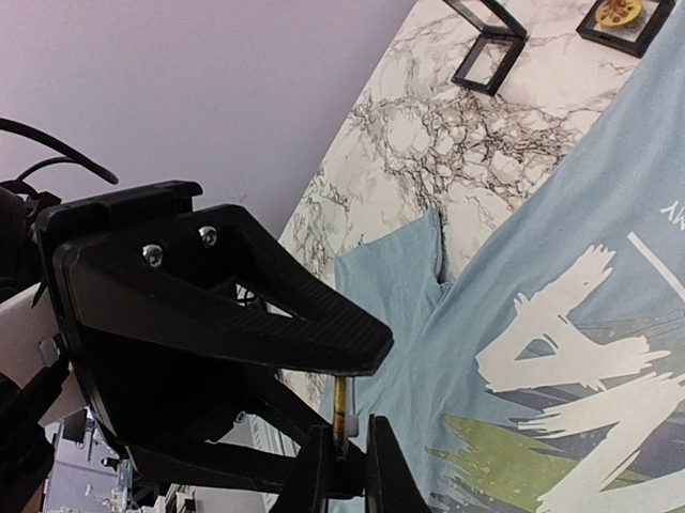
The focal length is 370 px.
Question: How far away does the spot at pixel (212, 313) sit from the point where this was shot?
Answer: Its depth is about 0.076 meters.

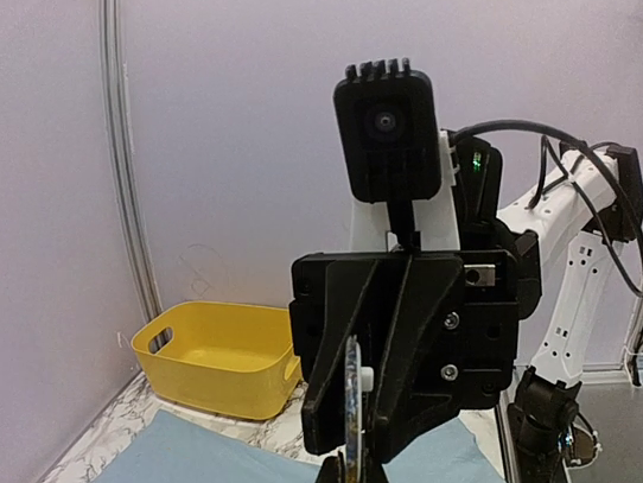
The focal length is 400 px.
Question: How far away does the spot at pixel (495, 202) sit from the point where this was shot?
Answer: Its depth is about 0.248 meters.

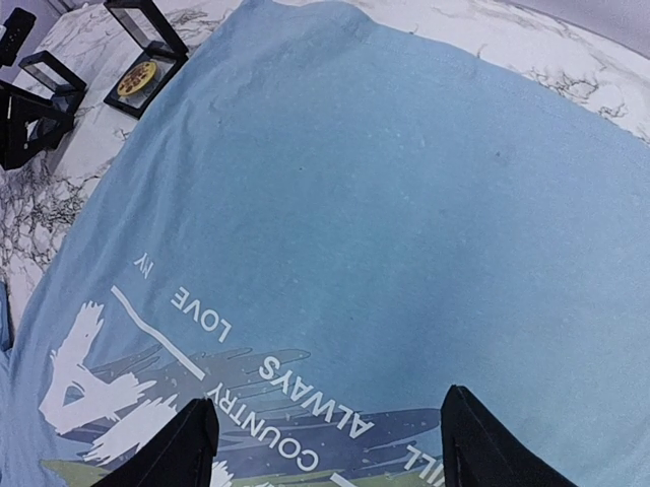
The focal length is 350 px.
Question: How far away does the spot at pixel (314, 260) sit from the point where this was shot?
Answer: Its depth is about 0.189 meters.

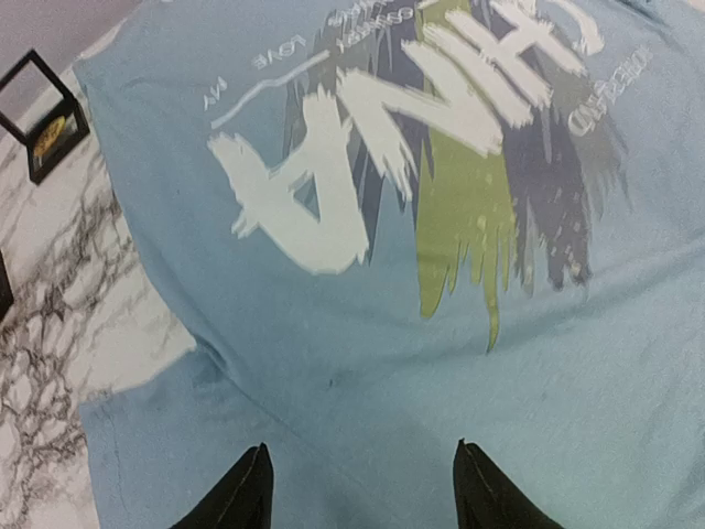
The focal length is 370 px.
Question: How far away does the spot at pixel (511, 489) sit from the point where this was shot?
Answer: Its depth is about 0.065 meters.

